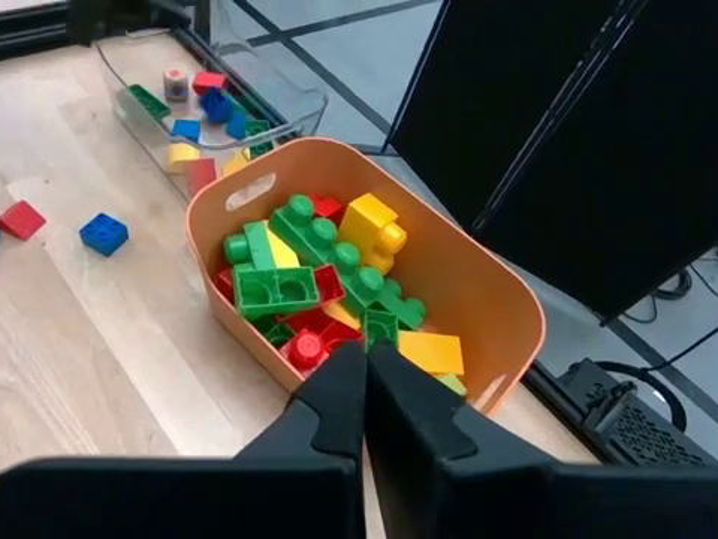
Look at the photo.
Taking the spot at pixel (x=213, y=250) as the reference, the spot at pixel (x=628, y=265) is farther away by 1.10 m.
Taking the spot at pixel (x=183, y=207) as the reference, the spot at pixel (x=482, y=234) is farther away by 1.20 m.
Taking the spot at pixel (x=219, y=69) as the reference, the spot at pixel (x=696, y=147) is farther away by 0.59 m.
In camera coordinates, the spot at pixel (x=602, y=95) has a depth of 1.26 m.
